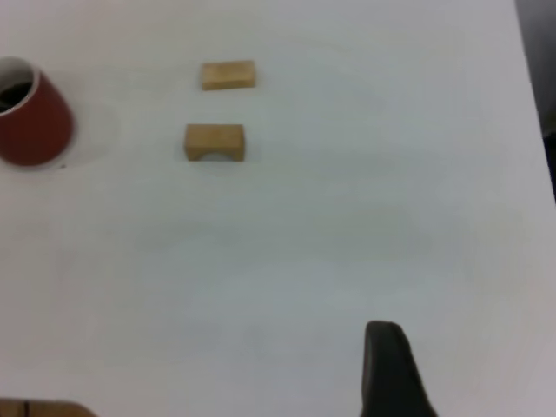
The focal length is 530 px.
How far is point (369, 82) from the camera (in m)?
0.628
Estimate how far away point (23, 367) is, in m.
0.485
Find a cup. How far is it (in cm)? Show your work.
Position in the image: (30, 122)
Edges: (37, 67), (37, 165)
Size in the image = 165 − 67 = 98 px
Actual size ≈ 10.7 cm
Depth = focal length × actual size ÷ size in the image = 530 × 10.7 ÷ 98 = 57.9 cm
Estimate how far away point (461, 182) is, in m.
0.558
